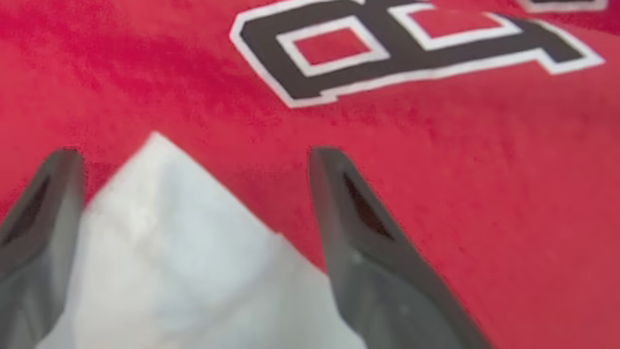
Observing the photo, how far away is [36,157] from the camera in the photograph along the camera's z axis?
0.118 m

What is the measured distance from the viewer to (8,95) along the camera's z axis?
0.118 metres

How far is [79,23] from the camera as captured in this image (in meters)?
0.120

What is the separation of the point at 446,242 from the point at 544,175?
0.090 feet

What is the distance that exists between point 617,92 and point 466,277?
0.051m

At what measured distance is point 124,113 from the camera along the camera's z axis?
12.5cm

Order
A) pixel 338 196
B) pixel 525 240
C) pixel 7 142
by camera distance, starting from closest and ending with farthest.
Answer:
pixel 338 196 → pixel 7 142 → pixel 525 240

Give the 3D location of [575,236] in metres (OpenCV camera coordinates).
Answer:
(0.058, 0.013, 0.139)

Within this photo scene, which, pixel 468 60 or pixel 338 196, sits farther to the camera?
pixel 468 60

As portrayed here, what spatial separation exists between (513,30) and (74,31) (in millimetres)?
96

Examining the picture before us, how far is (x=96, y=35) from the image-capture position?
0.121 meters

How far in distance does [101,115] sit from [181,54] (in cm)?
2.3

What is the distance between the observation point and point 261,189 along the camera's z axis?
12.6 centimetres

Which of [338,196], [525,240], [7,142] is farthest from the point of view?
[525,240]

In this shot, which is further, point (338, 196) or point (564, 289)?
point (564, 289)

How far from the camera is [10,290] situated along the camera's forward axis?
69mm

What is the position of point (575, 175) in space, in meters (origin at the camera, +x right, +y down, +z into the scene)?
(0.059, 0.000, 0.140)

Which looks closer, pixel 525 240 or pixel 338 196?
pixel 338 196

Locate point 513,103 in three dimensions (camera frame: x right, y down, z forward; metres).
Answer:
(0.043, -0.016, 0.130)

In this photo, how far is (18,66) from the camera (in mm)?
119

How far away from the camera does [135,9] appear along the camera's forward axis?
121 mm

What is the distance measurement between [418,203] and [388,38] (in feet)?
0.125
